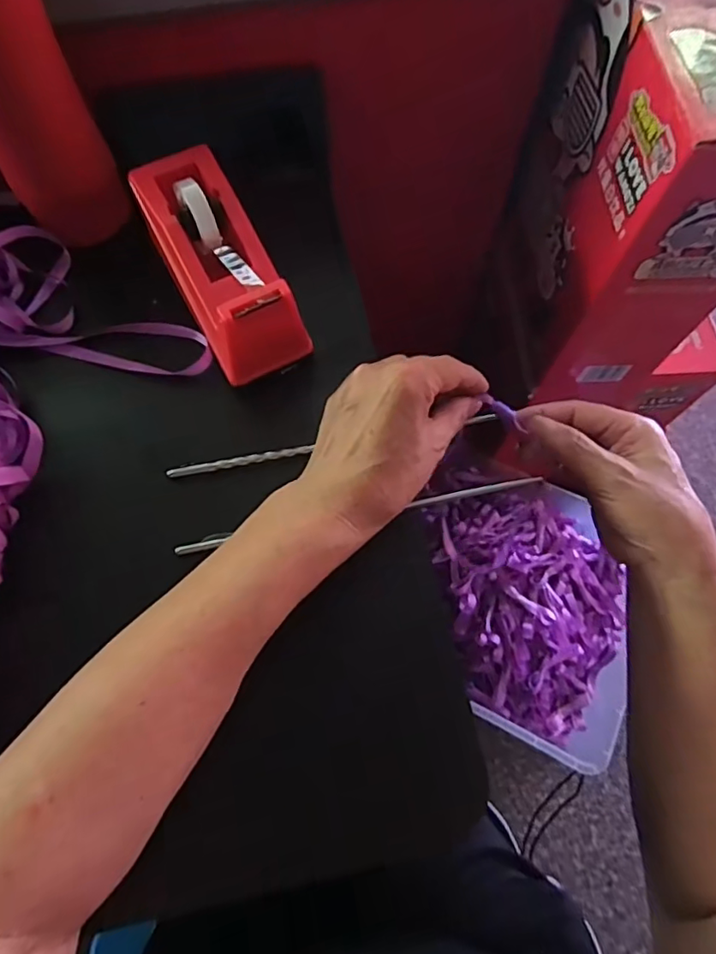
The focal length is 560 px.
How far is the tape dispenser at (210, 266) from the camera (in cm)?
35.9
